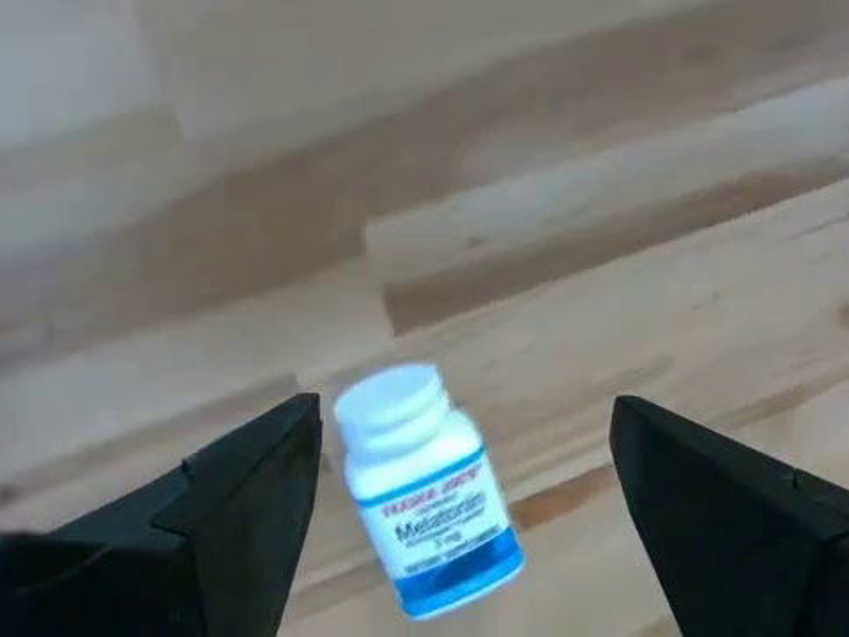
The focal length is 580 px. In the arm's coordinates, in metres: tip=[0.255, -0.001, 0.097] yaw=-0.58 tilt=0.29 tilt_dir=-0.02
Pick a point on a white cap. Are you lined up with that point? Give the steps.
White cap: pixel (384, 409)
Where the gripper would land: (381, 318)
Offset right in the picture ≈ -0.003 m
Offset up in the picture ≈ -0.028 m
Picture right, in the arm's axes = (cos(yaw), sin(yaw)) = (cos(-0.58), sin(-0.58)) = (0.836, -0.548)
Picture up, in the arm's axes = (-sin(yaw), cos(yaw)) = (0.548, 0.836)
Move = offset right × picture right + offset up × picture up = -0.003 × (0.836, -0.548) + (-0.028) × (0.548, 0.836) = (-0.018, -0.022) m
New position = tip + move = (0.255, -0.001) + (-0.018, -0.022) = (0.237, -0.023) m
Length of the move = √((-0.018)² + (-0.022)²) = 0.028 m
Lined up (within 0.02 m)? 0.028 ≥ 0.02, so no
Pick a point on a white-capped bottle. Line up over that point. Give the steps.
White-capped bottle: pixel (420, 478)
Where the gripper would land: (381, 318)
Offset right in the picture ≈ 0.007 m
Offset up in the picture ≈ -0.048 m
Picture right, in the arm's axes = (cos(yaw), sin(yaw)) = (cos(-0.58), sin(-0.58)) = (0.836, -0.548)
Picture up, in the arm's axes = (-sin(yaw), cos(yaw)) = (0.548, 0.836)
Move = offset right × picture right + offset up × picture up = 0.007 × (0.836, -0.548) + (-0.048) × (0.548, 0.836) = (-0.020, -0.044) m
New position = tip + move = (0.255, -0.001) + (-0.020, -0.044) = (0.235, -0.045) m
Length of the move = √((-0.020)² + (-0.044)²) = 0.048 m
Lined up already (within 0.02 m)? 0.048 ≥ 0.02, so no
